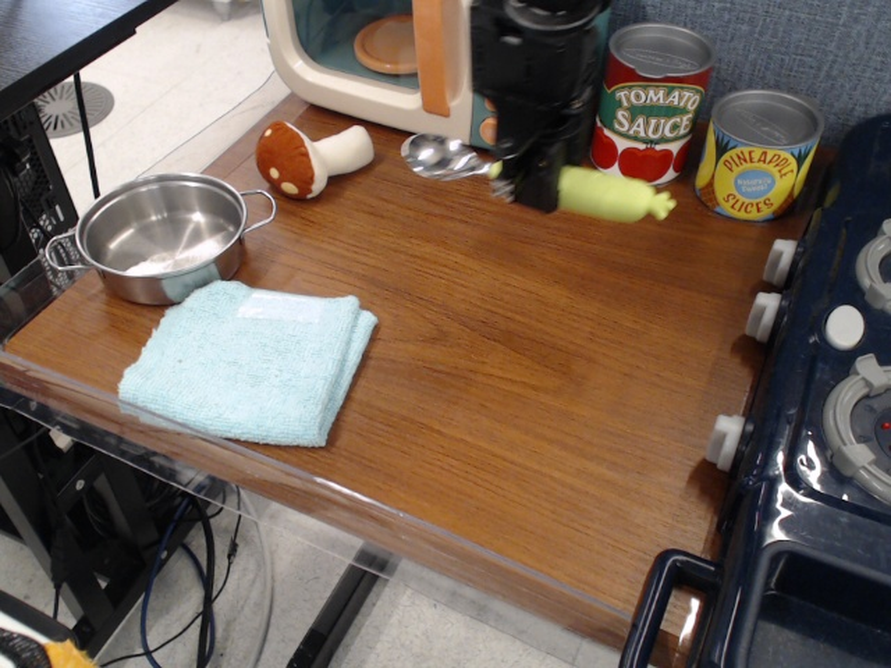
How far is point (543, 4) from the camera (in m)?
0.357
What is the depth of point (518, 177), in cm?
39.4
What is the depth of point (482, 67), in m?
0.395
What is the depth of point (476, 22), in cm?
37.6
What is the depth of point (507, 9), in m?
0.368
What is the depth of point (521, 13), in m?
0.363
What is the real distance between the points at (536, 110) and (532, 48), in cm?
3.1
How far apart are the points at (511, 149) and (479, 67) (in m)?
0.047
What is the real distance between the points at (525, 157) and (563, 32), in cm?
6.4
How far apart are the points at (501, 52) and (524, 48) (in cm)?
1.2
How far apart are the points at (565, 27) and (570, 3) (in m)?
0.010
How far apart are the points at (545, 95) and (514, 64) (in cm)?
2.0
